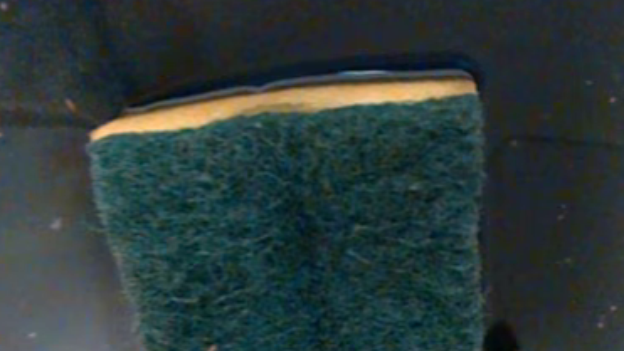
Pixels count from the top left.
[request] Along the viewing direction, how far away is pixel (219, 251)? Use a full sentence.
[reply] From the viewpoint of this photo, pixel (219, 251) is 7.2 centimetres away.
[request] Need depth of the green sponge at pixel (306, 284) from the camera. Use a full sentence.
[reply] The depth at the green sponge at pixel (306, 284) is 7.4 centimetres.
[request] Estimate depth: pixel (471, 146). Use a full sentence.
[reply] In camera coordinates, pixel (471, 146) has a depth of 7.0 centimetres.
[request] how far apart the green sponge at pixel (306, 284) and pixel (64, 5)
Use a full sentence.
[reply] From the green sponge at pixel (306, 284) to pixel (64, 5) it is 6.3 centimetres.
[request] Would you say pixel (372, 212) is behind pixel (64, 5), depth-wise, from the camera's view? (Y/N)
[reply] N
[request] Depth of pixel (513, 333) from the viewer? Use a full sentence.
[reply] Pixel (513, 333) sits 10.1 centimetres from the camera.
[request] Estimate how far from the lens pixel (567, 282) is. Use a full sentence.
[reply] Measured from the camera, pixel (567, 282) is 9.9 centimetres away.
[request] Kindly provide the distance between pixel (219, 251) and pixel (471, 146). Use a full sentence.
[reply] A straight line from pixel (219, 251) to pixel (471, 146) would be 3.6 centimetres long.
